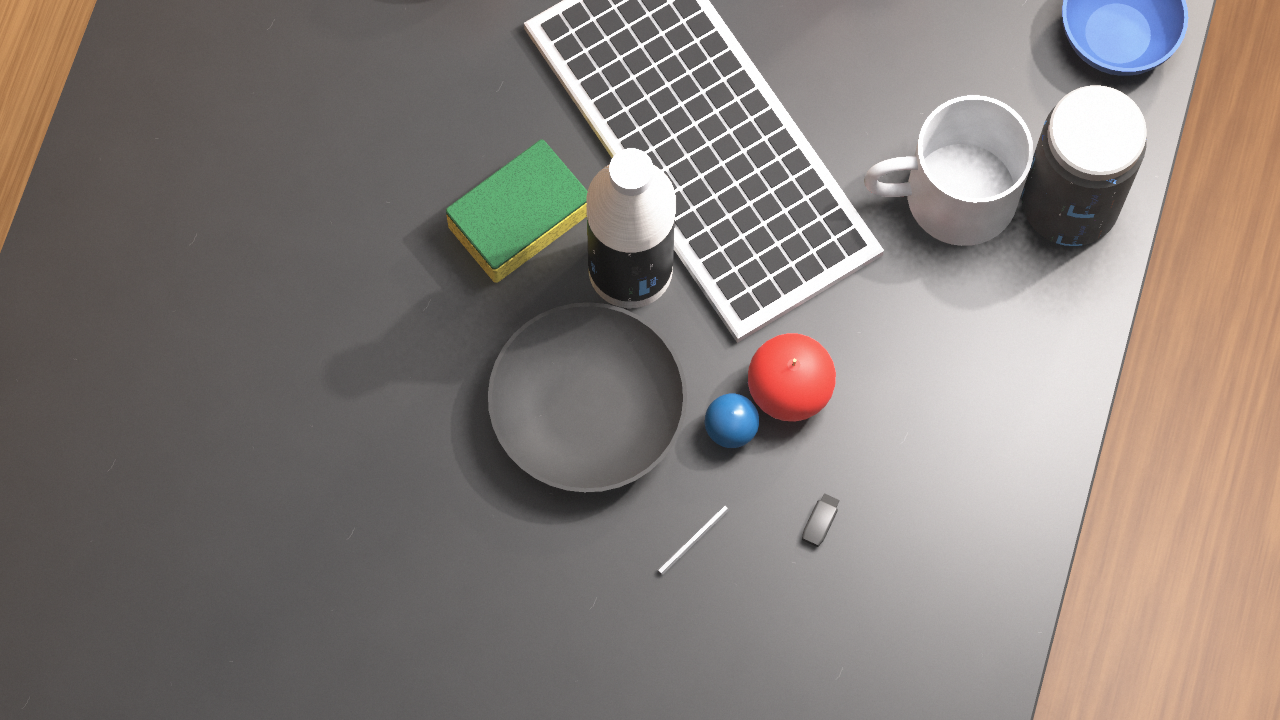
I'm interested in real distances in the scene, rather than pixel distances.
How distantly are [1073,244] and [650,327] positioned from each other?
0.325 metres

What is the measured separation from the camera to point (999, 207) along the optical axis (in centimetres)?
222.0

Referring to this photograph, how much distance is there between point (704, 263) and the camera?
2.260 meters

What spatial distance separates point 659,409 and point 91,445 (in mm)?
417

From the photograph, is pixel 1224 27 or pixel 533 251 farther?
pixel 1224 27

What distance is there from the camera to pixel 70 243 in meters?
2.281

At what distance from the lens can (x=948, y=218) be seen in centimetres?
223.9

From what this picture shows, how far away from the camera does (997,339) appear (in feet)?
7.417

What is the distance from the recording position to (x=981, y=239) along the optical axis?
2276 millimetres

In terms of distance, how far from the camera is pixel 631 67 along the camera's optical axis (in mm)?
2310

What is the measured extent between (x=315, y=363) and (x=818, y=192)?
0.396m

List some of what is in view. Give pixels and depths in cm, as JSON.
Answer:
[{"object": "jar", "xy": [1084, 165], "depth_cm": 215.1}, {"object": "ball", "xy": [731, 420], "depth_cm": 219.9}]

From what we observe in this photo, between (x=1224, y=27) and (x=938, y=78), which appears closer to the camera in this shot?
(x=938, y=78)

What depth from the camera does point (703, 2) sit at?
91.75 inches

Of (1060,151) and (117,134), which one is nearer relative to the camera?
(1060,151)

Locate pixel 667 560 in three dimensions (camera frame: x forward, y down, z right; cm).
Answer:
(220.3, 14.5, 2.0)

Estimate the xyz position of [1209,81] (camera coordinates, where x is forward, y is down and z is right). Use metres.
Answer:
(3.226, -0.295, 0.603)

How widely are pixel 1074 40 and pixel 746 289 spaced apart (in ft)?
1.030
